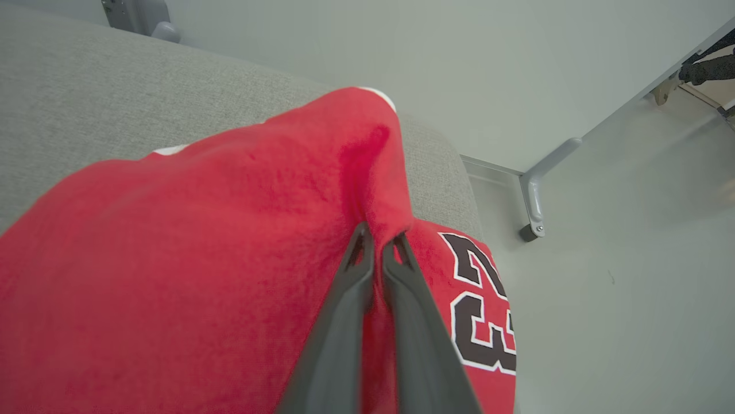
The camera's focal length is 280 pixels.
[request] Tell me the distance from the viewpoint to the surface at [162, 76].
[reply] Approximately 22.9 cm
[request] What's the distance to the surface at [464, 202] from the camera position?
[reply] Approximately 29.8 cm
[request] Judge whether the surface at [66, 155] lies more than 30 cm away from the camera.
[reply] Nope
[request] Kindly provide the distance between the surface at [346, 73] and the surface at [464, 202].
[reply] Approximately 43.0 cm
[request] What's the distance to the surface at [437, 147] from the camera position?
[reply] Approximately 33.8 cm
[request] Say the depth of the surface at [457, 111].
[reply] Approximately 68.0 cm
